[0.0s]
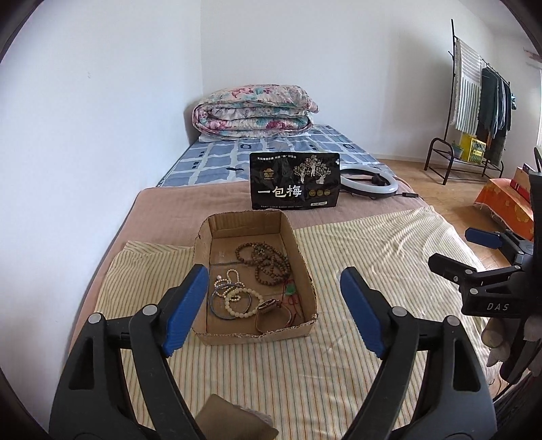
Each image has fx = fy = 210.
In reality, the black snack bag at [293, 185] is 0.150 metres wide.
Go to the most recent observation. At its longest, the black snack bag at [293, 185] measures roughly 0.236 metres.
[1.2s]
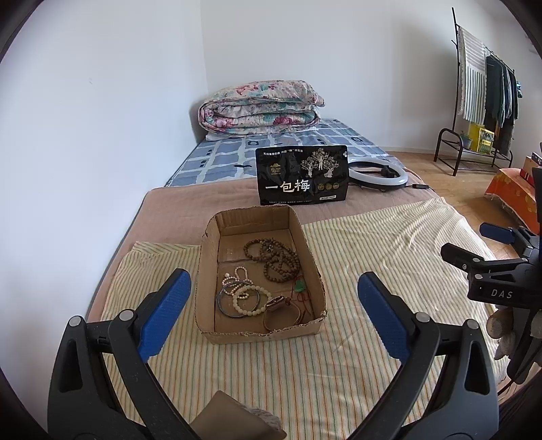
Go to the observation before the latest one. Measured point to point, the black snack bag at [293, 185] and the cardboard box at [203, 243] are 0.270 metres apart.
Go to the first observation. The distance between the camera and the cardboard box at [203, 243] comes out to 0.392 metres.
